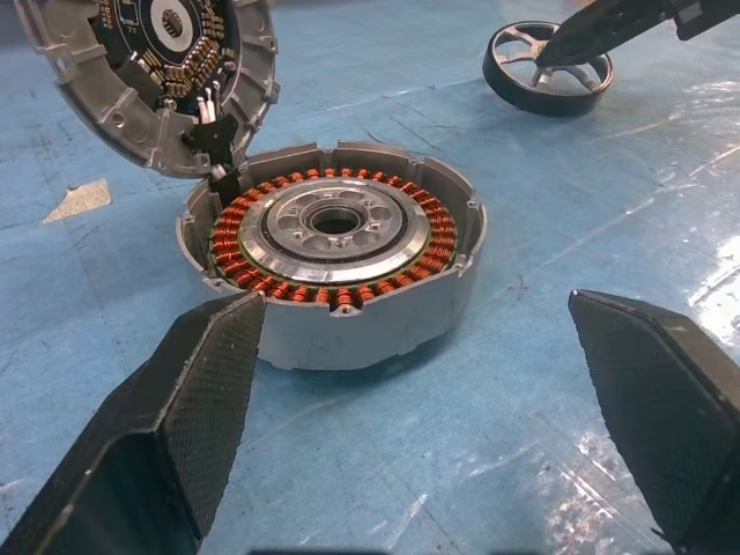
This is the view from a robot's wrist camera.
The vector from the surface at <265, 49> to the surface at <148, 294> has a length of ten centimetres.
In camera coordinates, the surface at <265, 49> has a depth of sixteen centimetres.
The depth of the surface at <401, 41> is forty centimetres.
